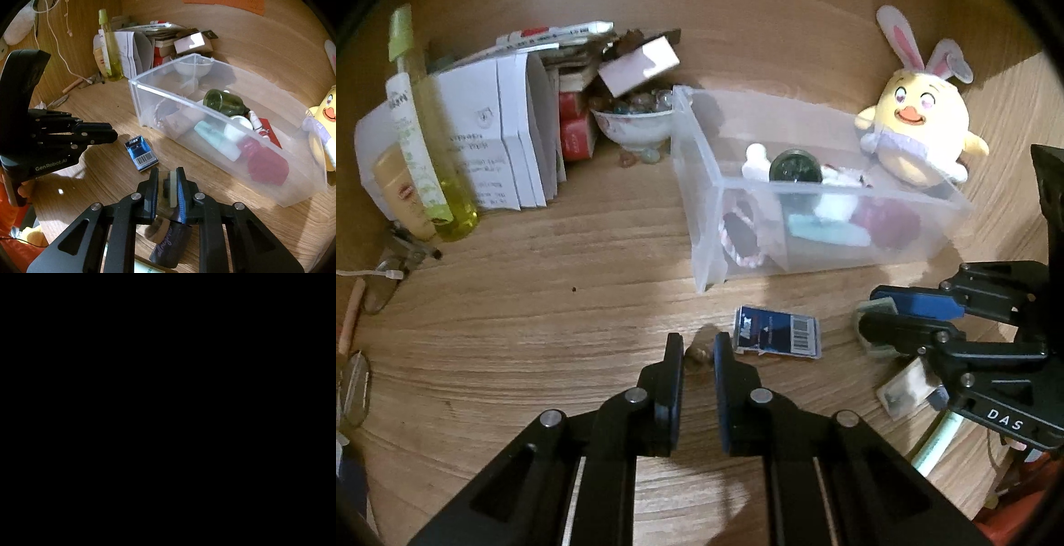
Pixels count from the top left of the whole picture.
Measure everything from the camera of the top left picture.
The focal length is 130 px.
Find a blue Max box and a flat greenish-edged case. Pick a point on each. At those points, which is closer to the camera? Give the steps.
Blue Max box: at (141, 153), depth: about 15.9 cm
Flat greenish-edged case: at (169, 189), depth: about 10.7 cm
Depths: 10.7 < 15.9
Closer: flat greenish-edged case
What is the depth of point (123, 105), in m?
0.238
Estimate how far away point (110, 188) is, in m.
0.136
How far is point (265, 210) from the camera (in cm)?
10.4
